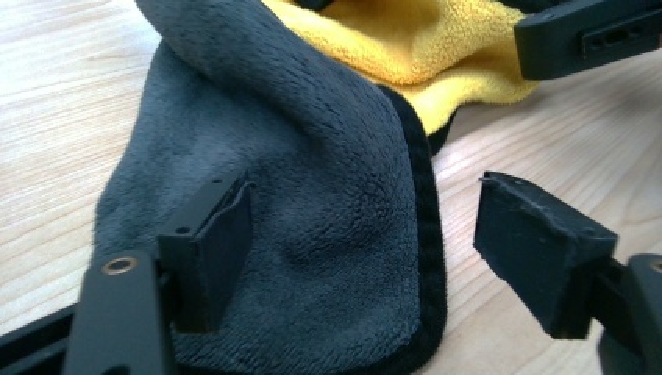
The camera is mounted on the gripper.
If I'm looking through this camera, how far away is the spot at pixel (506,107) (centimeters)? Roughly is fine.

Approximately 18 cm.

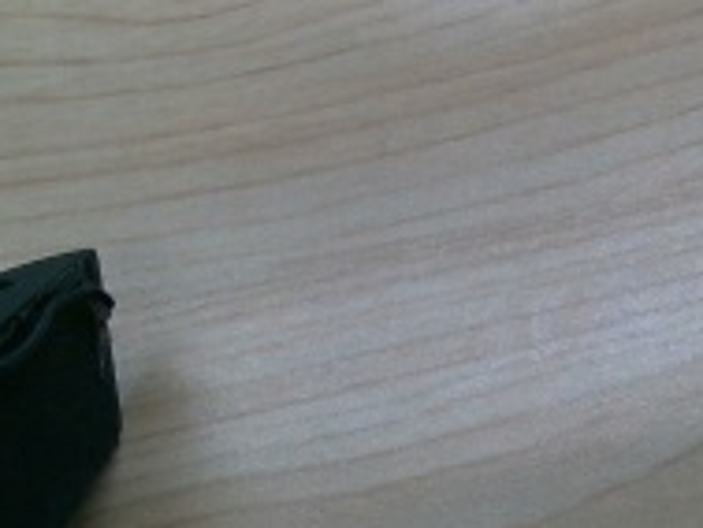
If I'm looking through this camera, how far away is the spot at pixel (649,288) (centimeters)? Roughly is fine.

Approximately 10 cm.

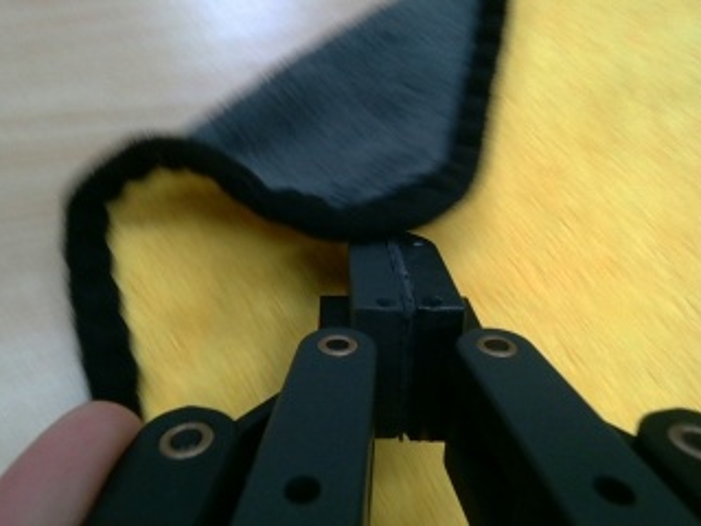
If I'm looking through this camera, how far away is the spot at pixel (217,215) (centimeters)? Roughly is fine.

Approximately 11 cm.

